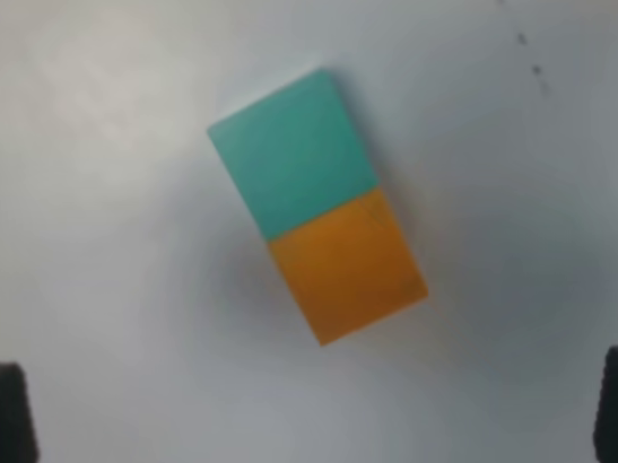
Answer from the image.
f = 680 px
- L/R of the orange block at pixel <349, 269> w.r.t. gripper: Right
